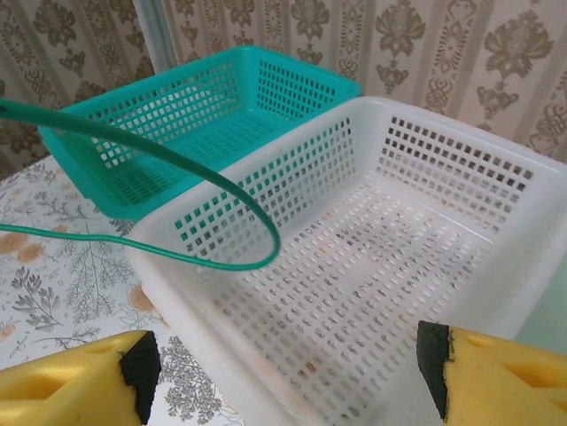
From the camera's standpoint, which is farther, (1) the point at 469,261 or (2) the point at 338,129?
(2) the point at 338,129

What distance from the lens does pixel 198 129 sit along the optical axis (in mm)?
573

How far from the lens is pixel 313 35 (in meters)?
0.54

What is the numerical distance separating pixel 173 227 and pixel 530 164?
34.7 cm

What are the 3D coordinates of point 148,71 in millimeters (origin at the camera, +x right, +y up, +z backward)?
(-299, 306, -746)

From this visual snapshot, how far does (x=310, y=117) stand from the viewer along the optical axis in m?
0.40

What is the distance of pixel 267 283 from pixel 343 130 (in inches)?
8.07

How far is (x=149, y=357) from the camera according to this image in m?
0.09

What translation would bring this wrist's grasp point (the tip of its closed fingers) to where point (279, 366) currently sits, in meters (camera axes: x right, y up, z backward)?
(-0.007, -0.099, -0.209)

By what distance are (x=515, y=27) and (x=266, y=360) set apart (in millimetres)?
445

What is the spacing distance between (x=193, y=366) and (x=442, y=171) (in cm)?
34.0

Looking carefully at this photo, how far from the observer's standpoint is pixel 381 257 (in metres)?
0.38

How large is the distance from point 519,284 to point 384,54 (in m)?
0.37

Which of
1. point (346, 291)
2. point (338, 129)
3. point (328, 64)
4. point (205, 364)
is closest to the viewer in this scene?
point (205, 364)

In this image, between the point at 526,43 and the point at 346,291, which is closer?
the point at 346,291

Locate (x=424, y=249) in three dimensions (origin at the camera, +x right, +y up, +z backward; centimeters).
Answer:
(15.5, -4.1, -38.5)

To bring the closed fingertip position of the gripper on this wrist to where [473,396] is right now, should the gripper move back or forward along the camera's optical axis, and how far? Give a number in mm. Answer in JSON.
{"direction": "back", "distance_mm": 23}

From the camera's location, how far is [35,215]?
0.46 metres

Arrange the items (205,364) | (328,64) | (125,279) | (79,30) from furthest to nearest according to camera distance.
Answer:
1. (79,30)
2. (328,64)
3. (125,279)
4. (205,364)

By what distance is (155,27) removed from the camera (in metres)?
0.70

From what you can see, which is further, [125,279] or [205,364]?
[125,279]

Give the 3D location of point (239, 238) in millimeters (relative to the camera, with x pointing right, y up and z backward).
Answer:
(-49, -27, -367)

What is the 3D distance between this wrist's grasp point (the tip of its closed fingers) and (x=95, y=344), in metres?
0.05

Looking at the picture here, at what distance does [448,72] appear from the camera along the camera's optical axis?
0.45 meters

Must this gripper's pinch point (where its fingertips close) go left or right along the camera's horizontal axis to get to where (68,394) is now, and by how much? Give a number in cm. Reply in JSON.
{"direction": "left", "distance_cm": 4.0}

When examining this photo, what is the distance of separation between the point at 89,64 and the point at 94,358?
28.56 inches

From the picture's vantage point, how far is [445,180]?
0.41 meters
